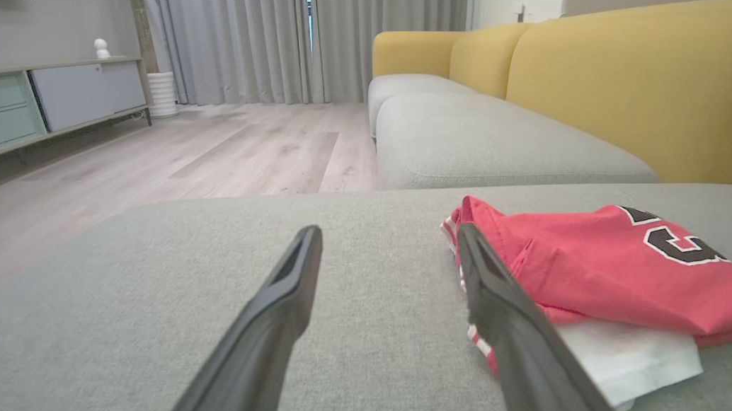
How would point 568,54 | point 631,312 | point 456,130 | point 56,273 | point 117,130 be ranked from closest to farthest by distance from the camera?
point 631,312 → point 56,273 → point 456,130 → point 568,54 → point 117,130

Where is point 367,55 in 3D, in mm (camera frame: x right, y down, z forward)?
(15, -1509, 3475)

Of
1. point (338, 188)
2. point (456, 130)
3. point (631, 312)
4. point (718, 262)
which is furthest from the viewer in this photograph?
point (338, 188)

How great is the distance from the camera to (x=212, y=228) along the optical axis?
392 mm

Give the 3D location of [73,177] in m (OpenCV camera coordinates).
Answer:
(-1.382, -0.134, 1.671)

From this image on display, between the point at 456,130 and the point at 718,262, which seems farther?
the point at 456,130

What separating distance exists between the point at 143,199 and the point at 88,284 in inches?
50.90

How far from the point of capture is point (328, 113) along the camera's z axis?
308.3 centimetres

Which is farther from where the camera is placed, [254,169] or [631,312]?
[254,169]

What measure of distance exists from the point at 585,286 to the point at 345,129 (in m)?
2.39

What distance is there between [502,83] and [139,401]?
178.2 cm

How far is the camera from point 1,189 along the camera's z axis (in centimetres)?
153.2

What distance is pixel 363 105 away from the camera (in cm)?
340.9

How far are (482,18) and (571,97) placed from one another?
217.2cm

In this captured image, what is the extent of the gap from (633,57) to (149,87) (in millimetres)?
3153

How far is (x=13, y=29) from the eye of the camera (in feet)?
6.36

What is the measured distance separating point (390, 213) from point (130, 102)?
9.004ft

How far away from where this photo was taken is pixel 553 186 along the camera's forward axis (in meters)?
0.47

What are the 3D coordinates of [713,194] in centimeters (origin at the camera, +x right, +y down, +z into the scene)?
(48.9, -1.5, 44.2)

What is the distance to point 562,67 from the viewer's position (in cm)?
110.7

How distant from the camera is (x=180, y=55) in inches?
136.94

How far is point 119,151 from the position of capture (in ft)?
6.78

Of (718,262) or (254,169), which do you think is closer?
(718,262)
